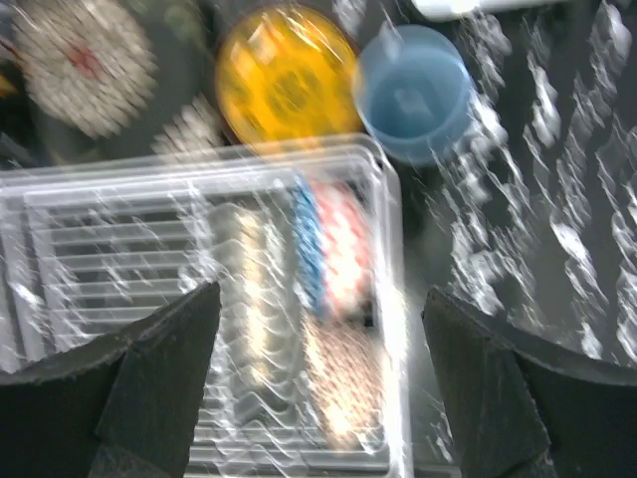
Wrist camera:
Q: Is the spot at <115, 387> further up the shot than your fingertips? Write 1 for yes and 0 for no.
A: 0
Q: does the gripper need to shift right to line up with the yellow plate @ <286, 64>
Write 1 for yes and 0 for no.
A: 0
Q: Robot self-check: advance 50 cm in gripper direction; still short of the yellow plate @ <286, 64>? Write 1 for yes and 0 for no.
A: 0
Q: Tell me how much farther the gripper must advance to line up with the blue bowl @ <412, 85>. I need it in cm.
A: ~25.9 cm
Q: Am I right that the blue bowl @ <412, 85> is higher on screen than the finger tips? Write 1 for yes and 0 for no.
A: 1
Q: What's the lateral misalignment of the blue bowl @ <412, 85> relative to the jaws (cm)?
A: 8.6 cm to the right
